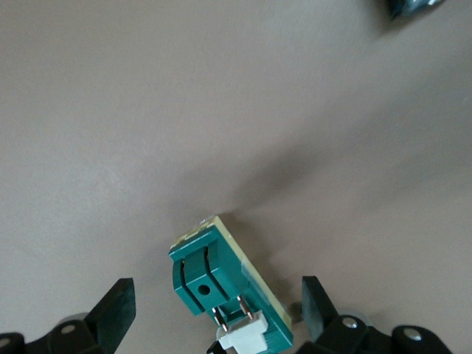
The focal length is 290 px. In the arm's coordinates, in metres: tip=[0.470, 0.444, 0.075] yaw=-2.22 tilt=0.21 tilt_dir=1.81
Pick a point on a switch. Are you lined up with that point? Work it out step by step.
Switch: at (214, 276)
Going straight down, the gripper lands at: (235, 226)
Offset right in the picture ≈ -0.010 m
Offset up in the picture ≈ -0.019 m
Picture right, in the arm's axes = (cos(yaw), sin(yaw)) = (cos(-2.22), sin(-2.22)) = (-0.605, -0.797)
Picture up, in the arm's axes = (-sin(yaw), cos(yaw)) = (0.797, -0.605)
Move = offset right × picture right + offset up × picture up = -0.010 × (-0.605, -0.797) + (-0.019) × (0.797, -0.605) = (-0.009, 0.019) m
Target = tip + move = (0.470, 0.444) + (-0.009, 0.019) = (0.461, 0.463) m
Distance to move = √((-0.009)² + 0.019²) = 0.021 m
Lined up (within 0.02 m)? 0.021 ≥ 0.02, so no
